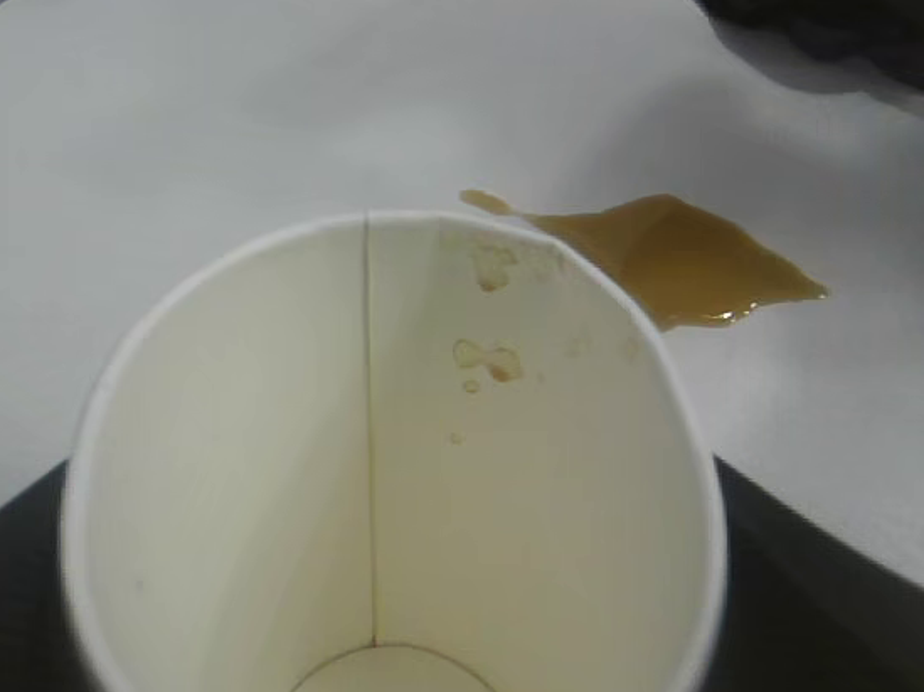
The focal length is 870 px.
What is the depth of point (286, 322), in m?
0.113
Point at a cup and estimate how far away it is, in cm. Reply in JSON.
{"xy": [386, 499], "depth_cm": 14.4}
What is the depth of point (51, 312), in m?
0.252
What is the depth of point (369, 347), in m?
0.122
